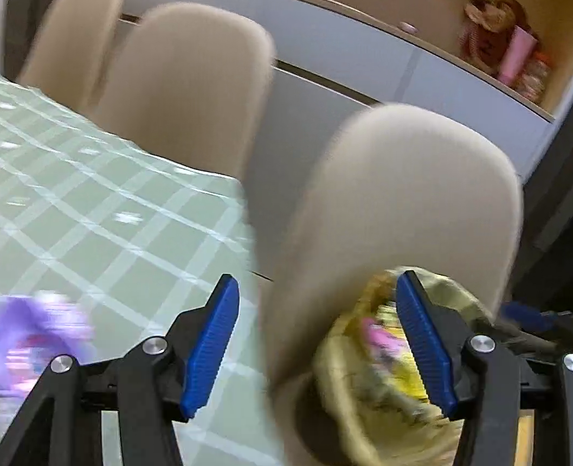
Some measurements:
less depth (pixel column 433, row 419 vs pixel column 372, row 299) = pixel column 433, row 419
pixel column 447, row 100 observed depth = 71.9 cm
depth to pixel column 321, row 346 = 38.9 cm
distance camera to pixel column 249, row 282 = 24.7 cm
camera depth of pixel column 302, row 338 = 39.1 cm
